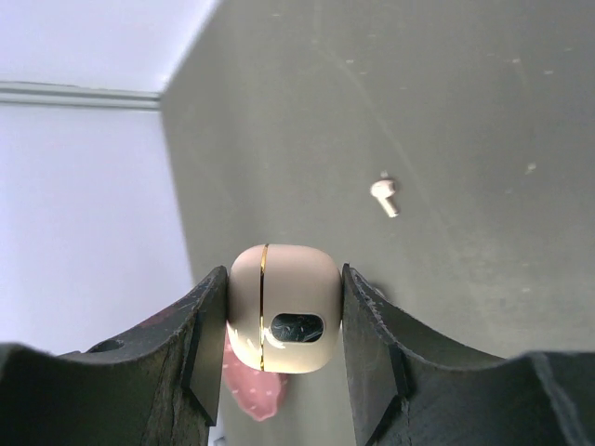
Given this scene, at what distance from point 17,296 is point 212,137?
0.42m

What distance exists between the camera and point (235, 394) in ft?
1.88

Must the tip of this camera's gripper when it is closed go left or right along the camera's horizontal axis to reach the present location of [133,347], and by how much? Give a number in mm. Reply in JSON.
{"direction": "left", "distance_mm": 28}

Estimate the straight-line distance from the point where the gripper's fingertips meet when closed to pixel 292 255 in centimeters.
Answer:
1.4

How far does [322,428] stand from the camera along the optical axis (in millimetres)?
437

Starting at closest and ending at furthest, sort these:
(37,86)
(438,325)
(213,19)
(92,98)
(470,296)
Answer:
(470,296), (438,325), (213,19), (37,86), (92,98)

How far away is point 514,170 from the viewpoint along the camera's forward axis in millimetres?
228

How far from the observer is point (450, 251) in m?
0.27

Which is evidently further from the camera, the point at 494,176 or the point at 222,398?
the point at 222,398

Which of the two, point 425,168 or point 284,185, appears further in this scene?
point 284,185

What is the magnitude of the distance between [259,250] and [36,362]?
0.10 metres

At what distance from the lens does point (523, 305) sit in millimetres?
234

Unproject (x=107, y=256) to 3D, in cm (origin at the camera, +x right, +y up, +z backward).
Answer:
(-36.2, -5.9, -69.0)

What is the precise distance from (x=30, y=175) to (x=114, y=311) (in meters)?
0.29

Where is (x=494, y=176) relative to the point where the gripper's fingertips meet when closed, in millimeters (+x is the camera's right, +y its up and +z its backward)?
(134, 53, -90)

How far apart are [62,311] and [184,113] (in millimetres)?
410

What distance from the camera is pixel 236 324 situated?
5.40 inches

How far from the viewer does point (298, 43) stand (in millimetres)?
375

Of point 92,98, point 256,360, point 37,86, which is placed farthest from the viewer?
point 92,98

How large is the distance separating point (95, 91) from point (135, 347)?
30.65 inches

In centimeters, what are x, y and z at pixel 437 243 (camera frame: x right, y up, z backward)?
(10.8, -1.4, -28.0)

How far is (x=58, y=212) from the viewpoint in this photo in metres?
0.66

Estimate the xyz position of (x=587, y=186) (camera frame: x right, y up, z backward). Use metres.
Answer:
(0.161, 0.022, -0.200)

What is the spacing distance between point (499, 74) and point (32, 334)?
74.1 centimetres

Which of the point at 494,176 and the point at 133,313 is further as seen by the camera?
the point at 133,313

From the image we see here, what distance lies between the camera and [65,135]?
2.235ft

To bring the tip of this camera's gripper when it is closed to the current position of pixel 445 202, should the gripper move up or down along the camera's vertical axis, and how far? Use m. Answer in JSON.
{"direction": "up", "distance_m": 0.038}
